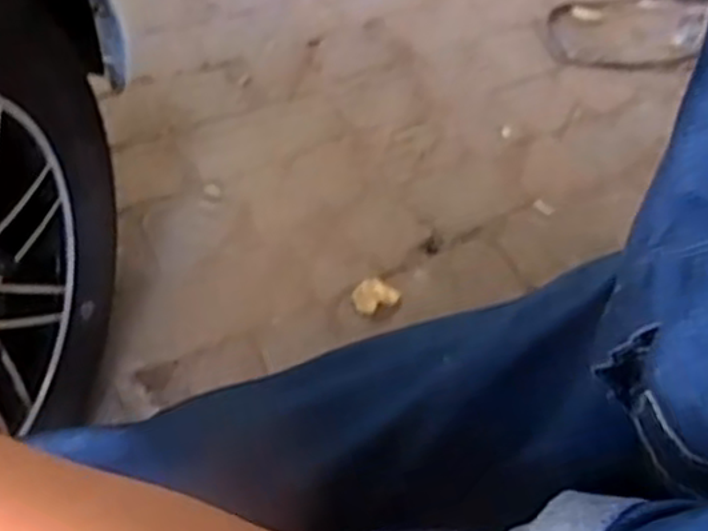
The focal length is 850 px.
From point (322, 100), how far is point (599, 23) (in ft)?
1.50

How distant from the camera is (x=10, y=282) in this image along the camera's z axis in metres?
0.74

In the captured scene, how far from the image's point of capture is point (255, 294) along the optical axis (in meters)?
1.02

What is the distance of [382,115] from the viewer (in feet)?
4.02

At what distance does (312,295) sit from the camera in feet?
3.33

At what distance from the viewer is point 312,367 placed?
444 mm

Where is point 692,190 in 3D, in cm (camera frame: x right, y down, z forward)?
(11.3, -2.5, 28.2)

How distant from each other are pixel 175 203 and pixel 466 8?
0.59 metres

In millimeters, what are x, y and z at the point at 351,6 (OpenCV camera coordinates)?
(-4, -419, 1386)

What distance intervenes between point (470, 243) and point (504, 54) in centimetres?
40.0

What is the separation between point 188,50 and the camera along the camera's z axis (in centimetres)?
131.1

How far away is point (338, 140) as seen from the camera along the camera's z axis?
119.3 cm

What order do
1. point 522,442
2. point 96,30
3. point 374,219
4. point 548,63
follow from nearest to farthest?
point 522,442
point 96,30
point 374,219
point 548,63

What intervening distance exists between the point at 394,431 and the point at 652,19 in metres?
1.11

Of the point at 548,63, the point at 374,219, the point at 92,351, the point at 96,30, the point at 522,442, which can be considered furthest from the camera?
the point at 548,63

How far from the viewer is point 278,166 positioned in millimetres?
1159

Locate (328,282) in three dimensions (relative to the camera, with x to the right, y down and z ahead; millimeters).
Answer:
(-30, 20, 1023)

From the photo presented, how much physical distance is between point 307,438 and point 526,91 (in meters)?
0.94

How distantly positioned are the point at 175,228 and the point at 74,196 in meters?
0.25

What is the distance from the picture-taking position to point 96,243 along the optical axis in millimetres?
876

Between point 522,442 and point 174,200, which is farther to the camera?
point 174,200

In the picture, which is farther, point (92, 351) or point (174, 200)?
point (174, 200)
